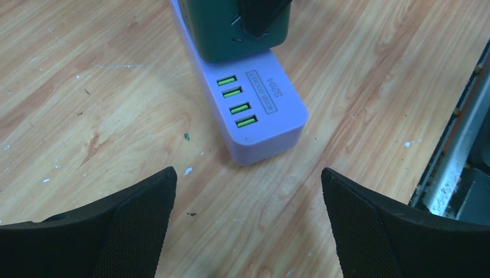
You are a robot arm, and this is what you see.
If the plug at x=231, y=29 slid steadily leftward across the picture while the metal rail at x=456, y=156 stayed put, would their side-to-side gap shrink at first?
No.

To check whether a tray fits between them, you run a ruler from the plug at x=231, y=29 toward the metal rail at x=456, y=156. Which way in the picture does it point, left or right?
Right.

